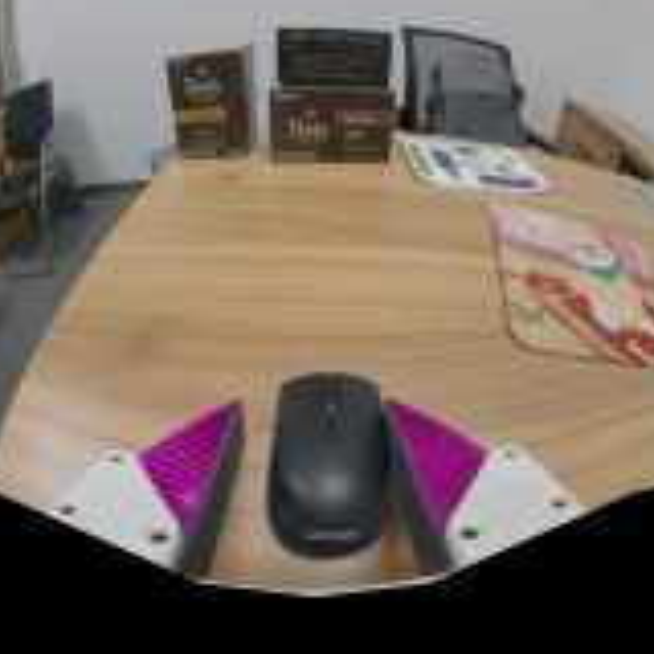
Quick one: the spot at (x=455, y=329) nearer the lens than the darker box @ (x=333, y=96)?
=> yes
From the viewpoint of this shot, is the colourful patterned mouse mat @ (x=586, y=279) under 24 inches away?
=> yes
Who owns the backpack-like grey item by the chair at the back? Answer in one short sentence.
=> The photo can't tell us who owns it.
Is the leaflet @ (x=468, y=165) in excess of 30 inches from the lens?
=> no
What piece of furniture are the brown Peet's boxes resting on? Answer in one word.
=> Table
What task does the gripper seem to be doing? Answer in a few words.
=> Picking up or placing a mouse
